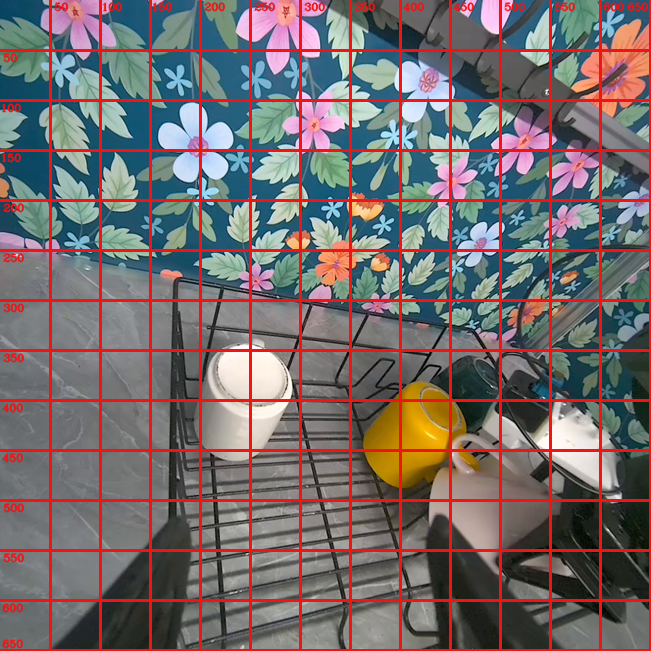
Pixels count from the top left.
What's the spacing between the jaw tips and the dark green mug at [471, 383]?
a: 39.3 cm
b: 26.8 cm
a: 39.3 cm

